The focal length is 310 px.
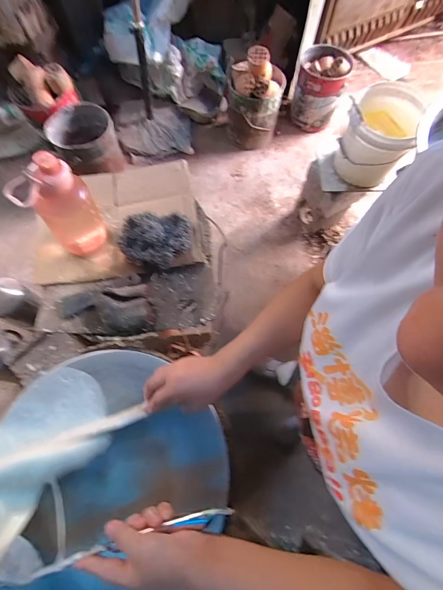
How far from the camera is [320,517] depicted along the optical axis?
3.897 ft

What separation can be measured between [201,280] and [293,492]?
3.312 feet

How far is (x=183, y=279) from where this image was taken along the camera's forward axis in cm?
71.6

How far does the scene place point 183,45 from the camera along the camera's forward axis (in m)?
1.77

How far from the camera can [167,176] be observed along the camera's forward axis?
2.653 feet

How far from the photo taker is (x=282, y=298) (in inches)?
17.59

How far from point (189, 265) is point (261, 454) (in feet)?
2.90

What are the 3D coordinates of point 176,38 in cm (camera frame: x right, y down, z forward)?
(-26.1, -148.3, 177.9)

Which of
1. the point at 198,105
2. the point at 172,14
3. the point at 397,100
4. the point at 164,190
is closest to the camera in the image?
the point at 164,190

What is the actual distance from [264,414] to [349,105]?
176.5cm

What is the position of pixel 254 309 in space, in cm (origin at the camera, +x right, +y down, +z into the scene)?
(15.5, 6.8, 144.6)

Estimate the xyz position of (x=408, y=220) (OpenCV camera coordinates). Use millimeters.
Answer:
(143, -57, 235)

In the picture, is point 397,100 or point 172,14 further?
point 172,14

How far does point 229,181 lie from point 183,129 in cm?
43.9

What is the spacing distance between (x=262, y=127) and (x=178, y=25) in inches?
29.23

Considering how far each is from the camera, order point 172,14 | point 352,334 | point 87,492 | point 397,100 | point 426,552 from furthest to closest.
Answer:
point 172,14 → point 397,100 → point 87,492 → point 352,334 → point 426,552

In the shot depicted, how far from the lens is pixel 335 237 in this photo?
1601 mm

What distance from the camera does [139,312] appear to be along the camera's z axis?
2.161ft

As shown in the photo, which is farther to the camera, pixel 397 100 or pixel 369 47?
pixel 369 47

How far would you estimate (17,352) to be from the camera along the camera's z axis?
0.99 meters

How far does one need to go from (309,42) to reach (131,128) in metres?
1.12

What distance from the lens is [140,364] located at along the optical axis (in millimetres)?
529

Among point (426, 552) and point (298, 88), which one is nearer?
point (426, 552)
